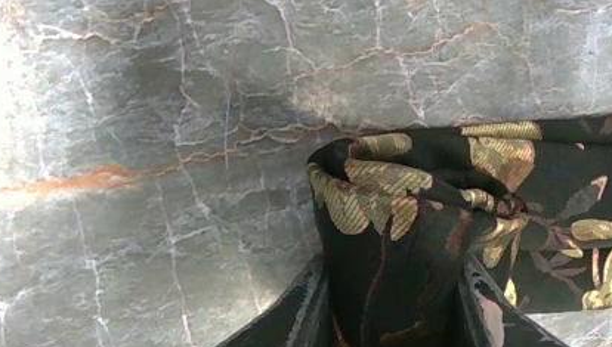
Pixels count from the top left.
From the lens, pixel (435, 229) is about 11.4 cm away.
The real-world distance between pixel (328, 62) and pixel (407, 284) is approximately 6.9 cm.
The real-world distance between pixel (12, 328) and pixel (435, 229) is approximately 10.4 cm.
